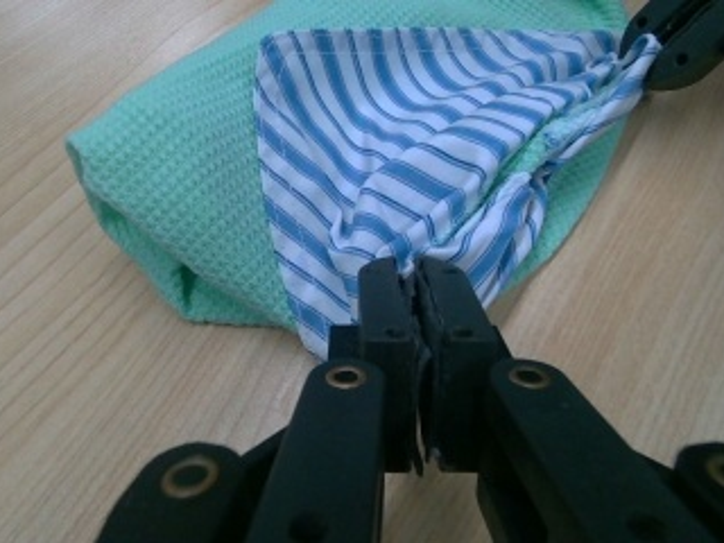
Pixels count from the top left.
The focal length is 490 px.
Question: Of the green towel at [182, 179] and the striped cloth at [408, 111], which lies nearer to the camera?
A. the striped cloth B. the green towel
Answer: B.

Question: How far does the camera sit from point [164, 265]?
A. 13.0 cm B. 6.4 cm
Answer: A.

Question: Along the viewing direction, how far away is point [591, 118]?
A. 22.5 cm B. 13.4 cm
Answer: B.

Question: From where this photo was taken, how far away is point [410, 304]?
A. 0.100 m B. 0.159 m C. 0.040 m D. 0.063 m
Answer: A.

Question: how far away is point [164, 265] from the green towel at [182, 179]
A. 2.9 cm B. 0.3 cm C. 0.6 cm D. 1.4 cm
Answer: A.

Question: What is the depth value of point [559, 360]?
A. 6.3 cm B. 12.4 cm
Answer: B.

